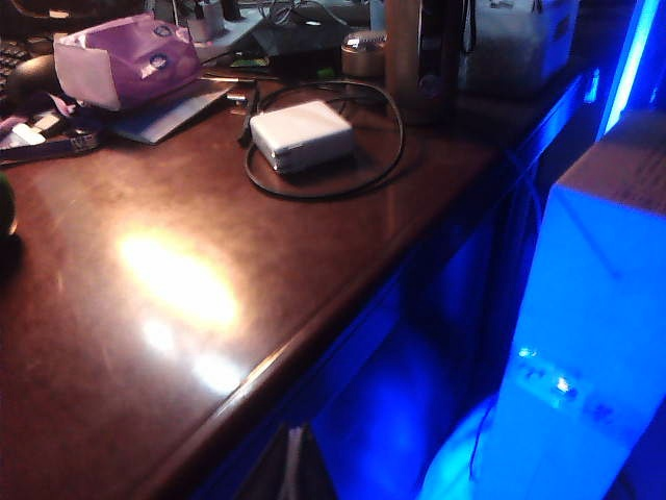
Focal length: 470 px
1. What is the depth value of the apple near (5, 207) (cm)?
Estimated at 34.8 cm.
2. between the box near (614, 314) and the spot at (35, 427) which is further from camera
The more distant is the box near (614, 314).
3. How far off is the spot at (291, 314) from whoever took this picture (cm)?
I'd estimate 28.6 cm.
